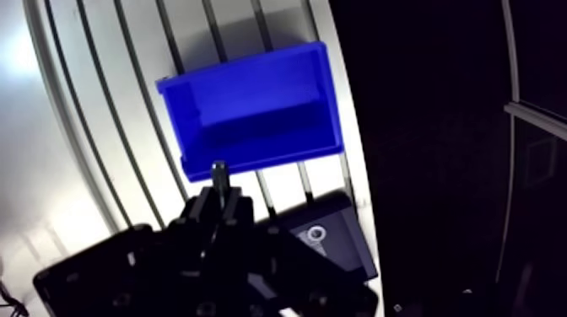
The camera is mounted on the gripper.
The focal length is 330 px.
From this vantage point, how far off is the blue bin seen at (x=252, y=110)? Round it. roughly 35 centimeters
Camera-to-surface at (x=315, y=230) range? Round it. roughly 41 centimeters
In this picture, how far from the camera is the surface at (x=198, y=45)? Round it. roughly 32 centimeters
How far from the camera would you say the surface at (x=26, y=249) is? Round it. roughly 42 centimeters
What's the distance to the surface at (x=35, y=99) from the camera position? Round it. roughly 33 centimeters
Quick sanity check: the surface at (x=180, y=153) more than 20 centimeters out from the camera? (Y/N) Y
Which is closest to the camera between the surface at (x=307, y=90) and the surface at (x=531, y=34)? the surface at (x=307, y=90)
